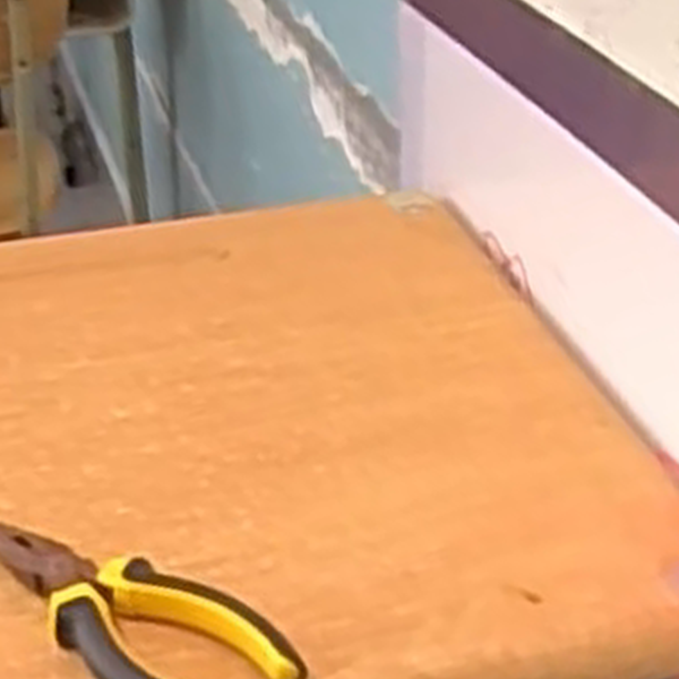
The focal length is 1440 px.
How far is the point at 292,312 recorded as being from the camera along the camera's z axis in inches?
30.75

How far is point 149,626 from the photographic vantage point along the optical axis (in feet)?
1.799

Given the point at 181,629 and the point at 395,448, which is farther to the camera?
the point at 395,448

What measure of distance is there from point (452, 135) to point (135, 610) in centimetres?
47.1

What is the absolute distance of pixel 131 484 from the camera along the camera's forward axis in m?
0.643

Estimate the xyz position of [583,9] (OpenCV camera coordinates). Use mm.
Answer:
(122, -165, 703)

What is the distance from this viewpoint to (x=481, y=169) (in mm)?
893

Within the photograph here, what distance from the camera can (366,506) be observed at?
24.62 inches

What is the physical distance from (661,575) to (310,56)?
0.783 meters

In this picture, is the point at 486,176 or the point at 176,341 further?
the point at 486,176

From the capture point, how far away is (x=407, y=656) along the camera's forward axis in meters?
0.541

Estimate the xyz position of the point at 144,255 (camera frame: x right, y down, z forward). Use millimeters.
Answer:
(-114, -49, 846)

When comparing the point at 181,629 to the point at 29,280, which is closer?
the point at 181,629

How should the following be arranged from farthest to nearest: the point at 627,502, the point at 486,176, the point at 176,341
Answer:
the point at 486,176 → the point at 176,341 → the point at 627,502

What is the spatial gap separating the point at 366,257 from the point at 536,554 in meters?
0.293

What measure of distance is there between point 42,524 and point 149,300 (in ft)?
0.685

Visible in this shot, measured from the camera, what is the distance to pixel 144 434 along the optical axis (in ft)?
2.215

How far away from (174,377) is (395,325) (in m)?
0.123

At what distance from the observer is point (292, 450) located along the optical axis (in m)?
0.662

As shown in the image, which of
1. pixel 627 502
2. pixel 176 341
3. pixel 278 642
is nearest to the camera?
pixel 278 642

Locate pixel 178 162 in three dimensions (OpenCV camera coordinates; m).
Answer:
(-0.239, -0.263, 2.133)

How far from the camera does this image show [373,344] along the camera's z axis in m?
0.751

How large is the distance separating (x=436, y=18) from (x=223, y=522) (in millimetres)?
424
